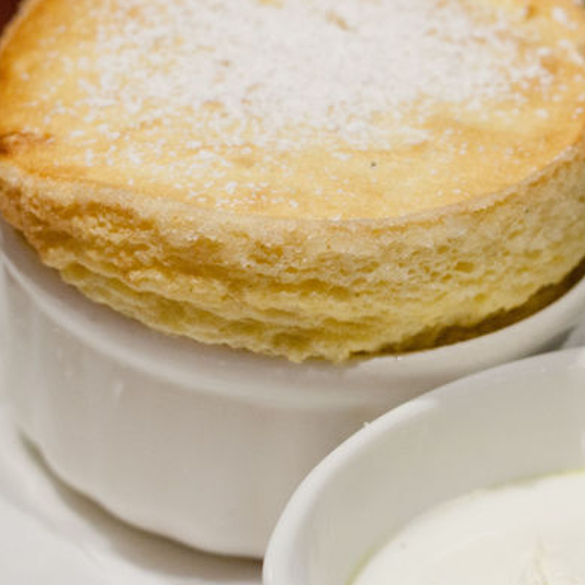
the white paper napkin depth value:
353 mm.
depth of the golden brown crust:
349 mm.
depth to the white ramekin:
339 mm.
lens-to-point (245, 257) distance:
324 mm.
